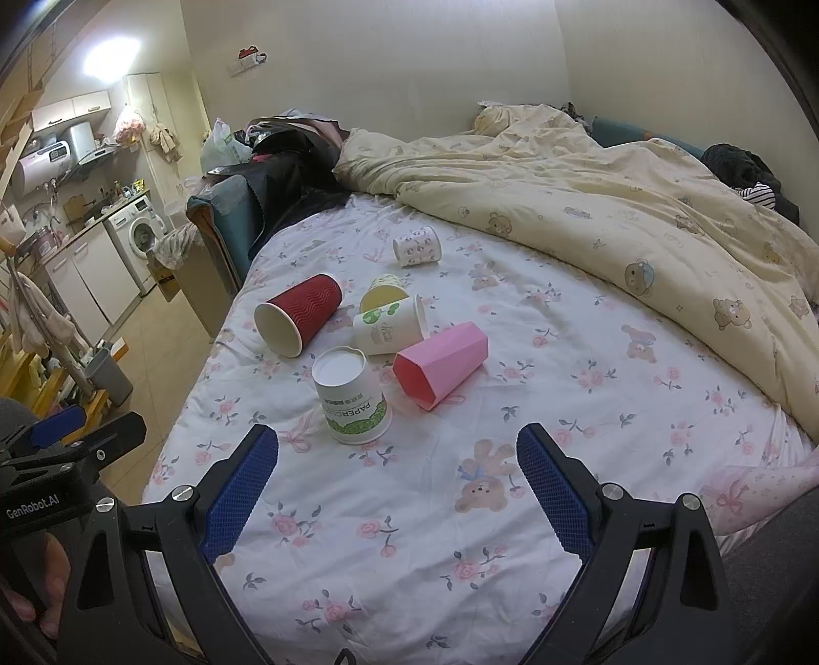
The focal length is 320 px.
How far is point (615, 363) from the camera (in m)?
0.31
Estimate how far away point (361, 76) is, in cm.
117.2
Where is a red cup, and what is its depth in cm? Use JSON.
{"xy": [291, 317], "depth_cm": 38.0}
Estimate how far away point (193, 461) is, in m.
0.28
